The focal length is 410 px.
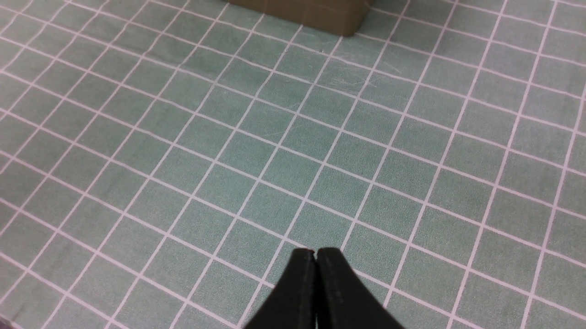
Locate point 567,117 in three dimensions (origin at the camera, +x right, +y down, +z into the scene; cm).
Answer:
(24.2, -5.0, 38.1)

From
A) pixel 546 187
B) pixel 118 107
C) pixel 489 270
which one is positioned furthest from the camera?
pixel 118 107

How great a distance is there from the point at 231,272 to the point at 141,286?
0.08 metres

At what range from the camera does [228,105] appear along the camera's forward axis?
1.383ft

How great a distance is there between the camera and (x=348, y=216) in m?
0.36

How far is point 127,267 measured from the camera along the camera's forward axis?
0.35 meters

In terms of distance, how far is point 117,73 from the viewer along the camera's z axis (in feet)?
1.49

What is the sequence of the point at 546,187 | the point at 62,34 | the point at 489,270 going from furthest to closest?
the point at 62,34 > the point at 546,187 > the point at 489,270

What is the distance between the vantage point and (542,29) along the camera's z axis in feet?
1.41

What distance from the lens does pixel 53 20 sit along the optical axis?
1.643 feet

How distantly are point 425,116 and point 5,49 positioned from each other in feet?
1.58

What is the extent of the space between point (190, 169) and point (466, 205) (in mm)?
249

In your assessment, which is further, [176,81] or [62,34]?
[62,34]

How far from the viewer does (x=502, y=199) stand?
352mm

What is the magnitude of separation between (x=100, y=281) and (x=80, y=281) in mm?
18

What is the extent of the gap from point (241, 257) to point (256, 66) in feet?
0.68

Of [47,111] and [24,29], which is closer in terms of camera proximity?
[47,111]

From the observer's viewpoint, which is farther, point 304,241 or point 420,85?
point 420,85

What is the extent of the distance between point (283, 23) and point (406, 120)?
18.0 cm

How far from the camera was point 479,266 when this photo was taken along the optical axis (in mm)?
329

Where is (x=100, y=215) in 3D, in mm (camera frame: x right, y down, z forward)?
(-183, 40, 378)

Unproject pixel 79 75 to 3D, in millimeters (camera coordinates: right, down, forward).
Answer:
(-243, -106, 457)

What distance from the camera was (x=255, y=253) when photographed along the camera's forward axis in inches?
13.75
